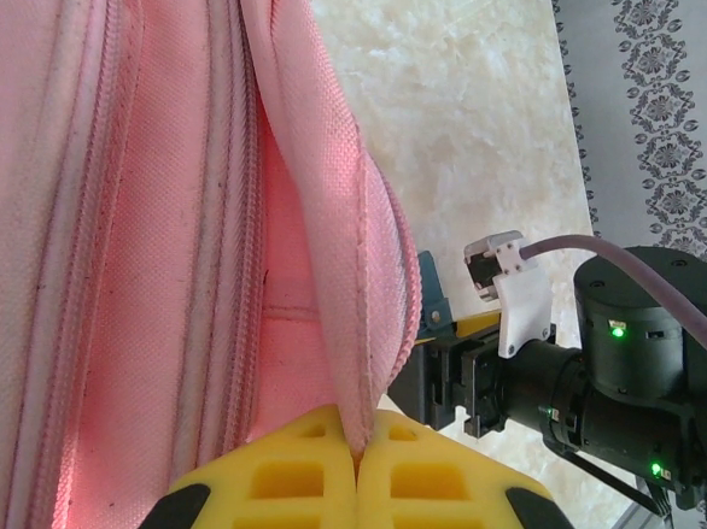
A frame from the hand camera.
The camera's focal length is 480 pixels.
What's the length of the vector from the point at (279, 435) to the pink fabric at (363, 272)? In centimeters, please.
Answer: 3.1
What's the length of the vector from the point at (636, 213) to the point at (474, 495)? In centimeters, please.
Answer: 68.2
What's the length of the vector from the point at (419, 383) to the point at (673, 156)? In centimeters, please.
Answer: 49.6
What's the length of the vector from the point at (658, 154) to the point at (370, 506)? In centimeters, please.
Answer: 68.2
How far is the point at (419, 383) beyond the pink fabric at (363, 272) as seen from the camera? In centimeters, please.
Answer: 23.4
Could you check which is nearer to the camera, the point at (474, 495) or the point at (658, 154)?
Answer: point at (474, 495)
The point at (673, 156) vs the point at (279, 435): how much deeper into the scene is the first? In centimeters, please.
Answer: 50.5
